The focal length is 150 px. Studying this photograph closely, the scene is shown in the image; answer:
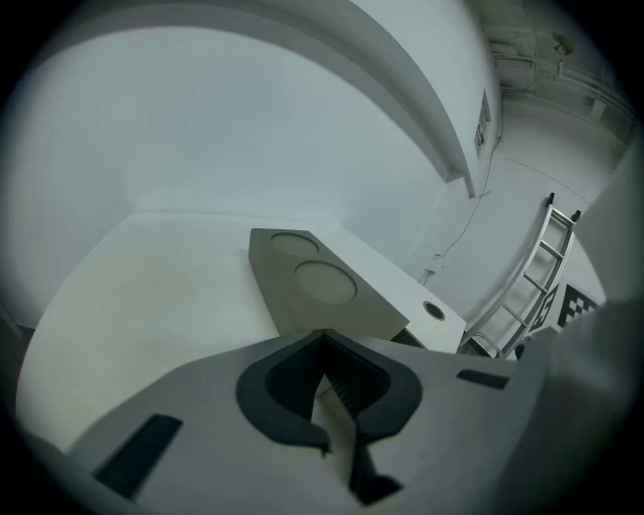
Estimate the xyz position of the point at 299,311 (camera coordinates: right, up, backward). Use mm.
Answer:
(-23, -52, -142)

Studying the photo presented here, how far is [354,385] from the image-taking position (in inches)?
2.69

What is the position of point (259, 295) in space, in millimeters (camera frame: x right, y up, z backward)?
(-97, -57, -217)

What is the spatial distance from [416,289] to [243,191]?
23.65 inches

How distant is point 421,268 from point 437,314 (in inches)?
57.74

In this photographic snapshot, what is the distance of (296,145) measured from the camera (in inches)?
16.62

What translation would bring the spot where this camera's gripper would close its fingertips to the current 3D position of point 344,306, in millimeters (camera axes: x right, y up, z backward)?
(15, 1, -47)

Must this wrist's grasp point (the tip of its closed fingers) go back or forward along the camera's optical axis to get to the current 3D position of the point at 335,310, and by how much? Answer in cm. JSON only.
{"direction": "forward", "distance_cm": 3.9}

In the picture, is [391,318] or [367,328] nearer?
[367,328]

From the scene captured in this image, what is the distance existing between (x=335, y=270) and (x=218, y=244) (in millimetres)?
254

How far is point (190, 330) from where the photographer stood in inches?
5.24

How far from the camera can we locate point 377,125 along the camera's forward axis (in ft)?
1.633

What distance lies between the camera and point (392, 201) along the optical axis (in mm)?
818

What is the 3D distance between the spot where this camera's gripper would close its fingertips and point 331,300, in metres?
0.049

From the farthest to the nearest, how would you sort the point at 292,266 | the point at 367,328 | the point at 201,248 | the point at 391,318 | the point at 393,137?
the point at 393,137
the point at 201,248
the point at 292,266
the point at 391,318
the point at 367,328

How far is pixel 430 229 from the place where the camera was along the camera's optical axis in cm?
130.2

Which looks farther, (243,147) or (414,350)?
(243,147)

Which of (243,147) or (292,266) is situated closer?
(292,266)

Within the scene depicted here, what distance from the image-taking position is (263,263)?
211 millimetres

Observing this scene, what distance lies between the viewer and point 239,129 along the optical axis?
31.9 cm

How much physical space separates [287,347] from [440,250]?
1800mm

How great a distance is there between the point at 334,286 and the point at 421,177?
106.2 centimetres

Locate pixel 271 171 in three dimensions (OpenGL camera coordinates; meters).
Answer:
(-0.165, 0.275, -0.433)

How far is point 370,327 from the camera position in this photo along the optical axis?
0.481ft

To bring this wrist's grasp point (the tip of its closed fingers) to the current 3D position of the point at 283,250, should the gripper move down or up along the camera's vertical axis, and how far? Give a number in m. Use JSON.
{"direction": "up", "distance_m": 0.063}

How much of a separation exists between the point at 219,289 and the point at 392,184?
34.71 inches

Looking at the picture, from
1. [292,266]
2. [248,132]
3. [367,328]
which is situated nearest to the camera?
[367,328]
